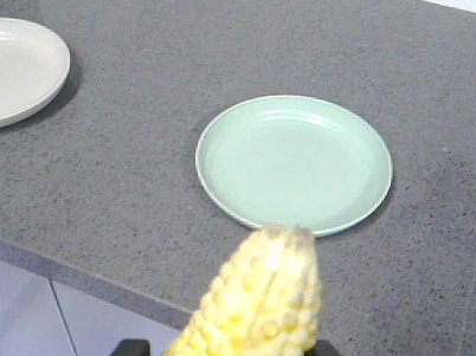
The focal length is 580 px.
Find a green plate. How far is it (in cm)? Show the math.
Position in the image: (283, 160)
Edge pixels: (196, 150), (391, 177)
Size in pixels = √((391 − 196)² + (177 − 150)²) = 197 px
True size ≈ 20.0 cm
Distance from the camera = focal length × true size ÷ size in pixels = 580 × 20.0 ÷ 197 = 58.9 cm
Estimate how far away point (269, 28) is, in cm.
78.9
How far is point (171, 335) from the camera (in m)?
0.569
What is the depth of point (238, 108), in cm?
64.4
